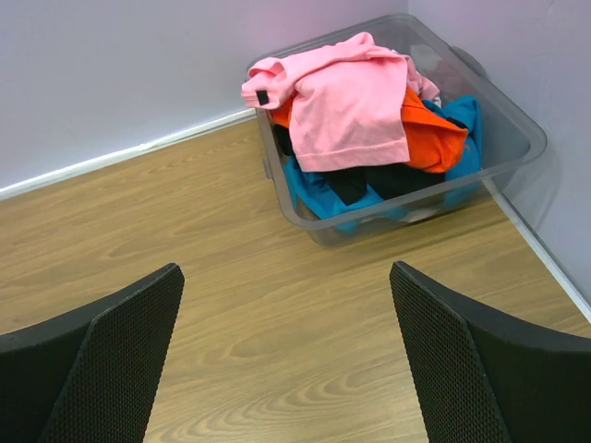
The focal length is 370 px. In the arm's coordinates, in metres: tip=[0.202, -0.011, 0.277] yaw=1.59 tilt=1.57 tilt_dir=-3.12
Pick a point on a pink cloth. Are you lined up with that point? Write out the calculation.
Pink cloth: at (347, 83)
Going straight down, the gripper lands at: (351, 417)
Gap right in the image ≈ 0.042 m
Gap up in the image ≈ 0.303 m
Image right, in the arm's axes = (cos(yaw), sin(yaw)) = (cos(1.59), sin(1.59)) = (-0.019, 1.000)
Image up, in the arm's axes = (-sin(yaw), cos(yaw)) = (-1.000, -0.019)
Move = gap right × image right + gap up × image up = 0.042 × (-0.019, 1.000) + 0.303 × (-1.000, -0.019) = (-0.304, 0.036) m
Goal = tip + move = (0.202, -0.011) + (-0.304, 0.036) = (-0.102, 0.025) m
Length of the move = √((-0.304)² + 0.036²) = 0.306 m
Lined up (within 0.02 m)? 0.306 ≥ 0.02, so no
